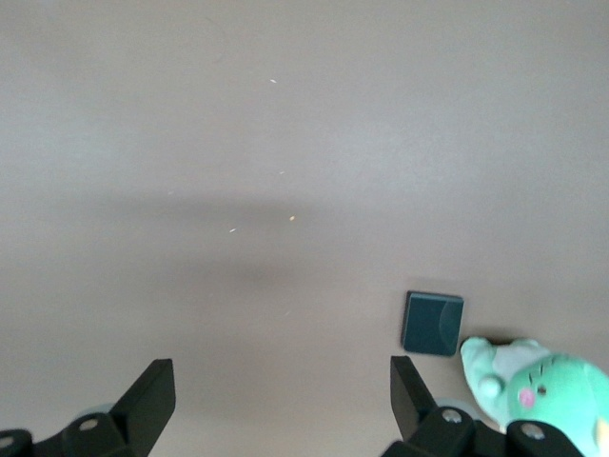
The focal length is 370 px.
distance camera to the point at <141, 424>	0.12 meters
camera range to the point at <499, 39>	0.45 meters
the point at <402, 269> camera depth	0.50 meters
